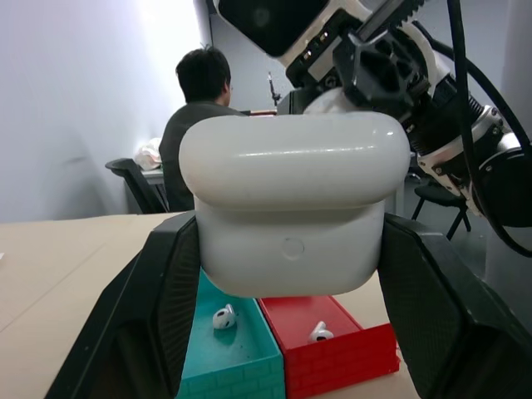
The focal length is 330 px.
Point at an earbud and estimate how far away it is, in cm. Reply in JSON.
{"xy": [224, 319], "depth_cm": 29.9}
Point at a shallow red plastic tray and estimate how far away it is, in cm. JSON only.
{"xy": [359, 355], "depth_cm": 23.1}
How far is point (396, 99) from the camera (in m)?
0.130
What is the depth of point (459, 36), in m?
0.134
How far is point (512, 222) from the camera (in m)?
0.223
